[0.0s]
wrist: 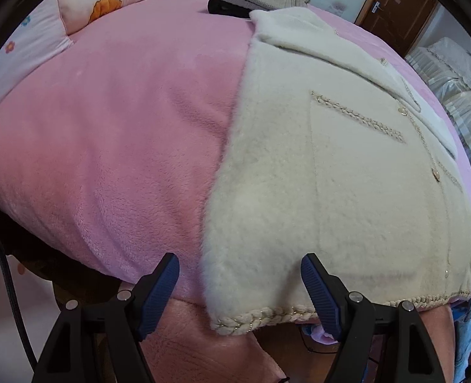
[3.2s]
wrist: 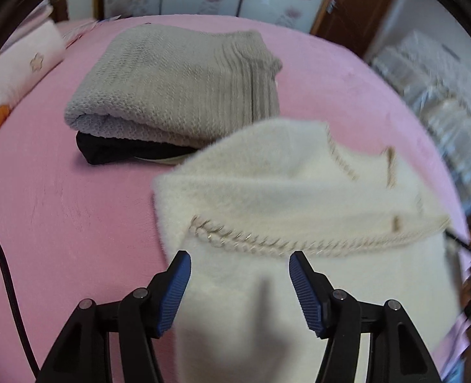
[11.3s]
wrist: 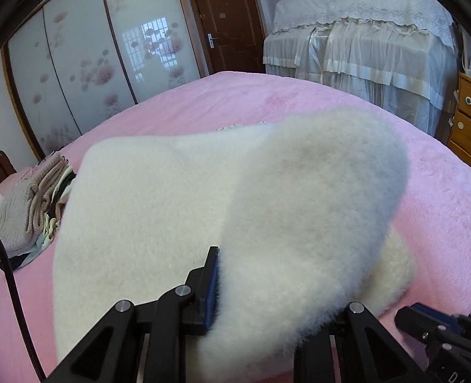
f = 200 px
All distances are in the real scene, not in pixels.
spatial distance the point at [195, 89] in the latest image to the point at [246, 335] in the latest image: 101.4 cm
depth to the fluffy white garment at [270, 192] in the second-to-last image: 17.5 cm
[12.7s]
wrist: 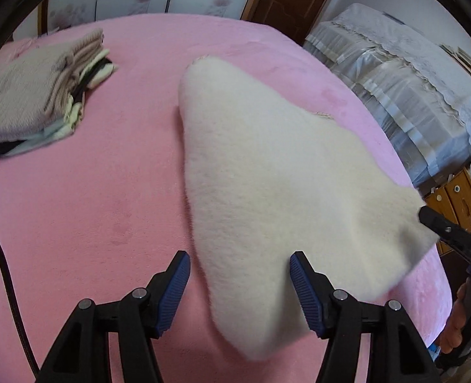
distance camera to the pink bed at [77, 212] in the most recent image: 15.0 cm
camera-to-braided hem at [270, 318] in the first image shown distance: 10.8 cm
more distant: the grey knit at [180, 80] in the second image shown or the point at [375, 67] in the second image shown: the point at [375, 67] in the second image shown
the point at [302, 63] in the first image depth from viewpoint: 21.8 cm
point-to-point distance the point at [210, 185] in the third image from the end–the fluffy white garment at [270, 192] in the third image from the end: 5.4 cm
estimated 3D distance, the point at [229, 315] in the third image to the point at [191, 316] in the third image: 1.4 cm
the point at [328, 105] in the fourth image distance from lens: 42.3 cm
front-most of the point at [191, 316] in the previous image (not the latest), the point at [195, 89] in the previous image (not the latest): the point at [191, 316] in the previous image (not the latest)
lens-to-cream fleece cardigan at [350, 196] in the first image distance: 13.8 cm
